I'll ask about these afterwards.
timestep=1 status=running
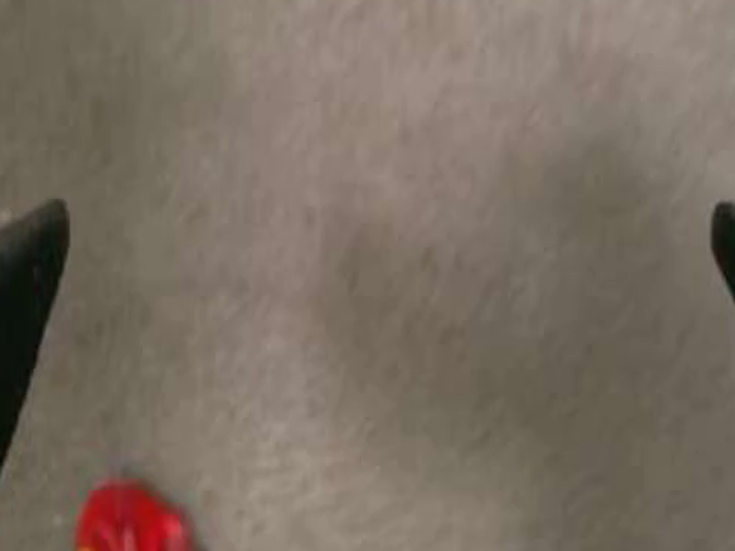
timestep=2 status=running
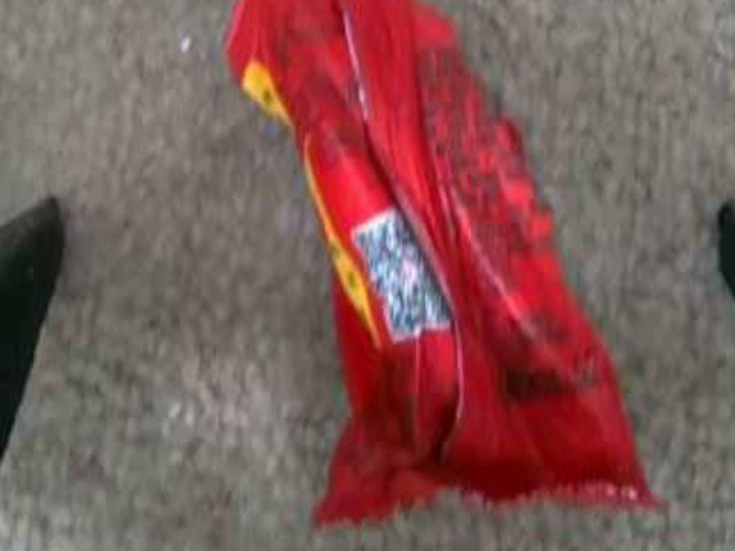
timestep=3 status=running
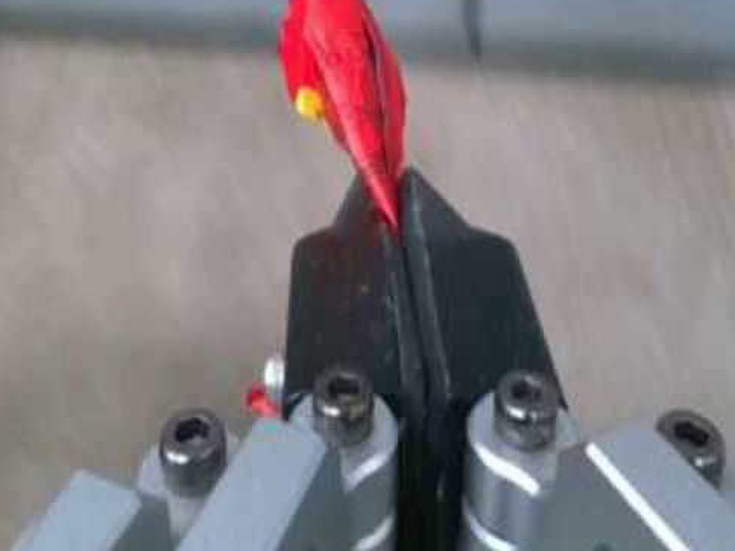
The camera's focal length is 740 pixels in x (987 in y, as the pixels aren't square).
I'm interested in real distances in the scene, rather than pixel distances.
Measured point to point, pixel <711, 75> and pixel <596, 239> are 0.171 meters apart.
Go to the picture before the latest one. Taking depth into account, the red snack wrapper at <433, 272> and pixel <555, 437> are 0.025 meters apart.
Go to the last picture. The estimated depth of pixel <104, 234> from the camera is 0.650 meters.
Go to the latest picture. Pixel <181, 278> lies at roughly 0.622 meters from the camera.
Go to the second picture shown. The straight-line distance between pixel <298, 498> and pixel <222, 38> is 0.057 meters.
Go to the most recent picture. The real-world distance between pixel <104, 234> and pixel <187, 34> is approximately 0.192 meters.
